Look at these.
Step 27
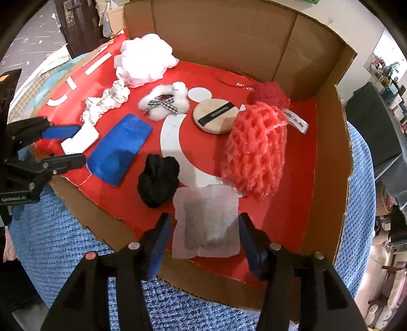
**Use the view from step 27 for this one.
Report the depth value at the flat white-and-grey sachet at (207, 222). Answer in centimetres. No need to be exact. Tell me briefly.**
12 cm.

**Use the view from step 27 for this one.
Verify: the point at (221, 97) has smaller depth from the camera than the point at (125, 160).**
no

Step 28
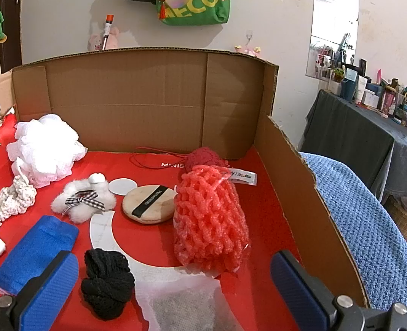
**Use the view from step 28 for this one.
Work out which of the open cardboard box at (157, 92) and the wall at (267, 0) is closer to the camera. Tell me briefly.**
the open cardboard box

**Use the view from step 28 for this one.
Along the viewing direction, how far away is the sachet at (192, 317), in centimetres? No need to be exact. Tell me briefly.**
Roughly 12 cm.

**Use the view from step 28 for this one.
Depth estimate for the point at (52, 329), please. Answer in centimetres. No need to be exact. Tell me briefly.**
The point at (52, 329) sits about 9 cm away.

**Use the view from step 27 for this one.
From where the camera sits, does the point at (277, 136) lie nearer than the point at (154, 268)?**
no

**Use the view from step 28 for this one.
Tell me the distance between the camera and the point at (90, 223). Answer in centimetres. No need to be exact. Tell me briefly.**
It's about 18 cm away.

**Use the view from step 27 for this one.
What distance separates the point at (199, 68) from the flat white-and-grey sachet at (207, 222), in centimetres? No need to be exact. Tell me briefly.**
Approximately 23 cm.

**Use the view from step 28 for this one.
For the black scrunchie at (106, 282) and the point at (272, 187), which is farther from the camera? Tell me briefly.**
The more distant is the point at (272, 187).

